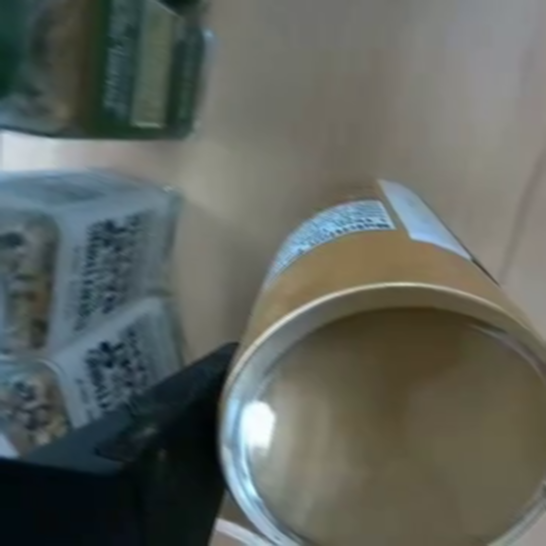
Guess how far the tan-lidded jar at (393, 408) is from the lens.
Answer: Approx. 7.9 cm
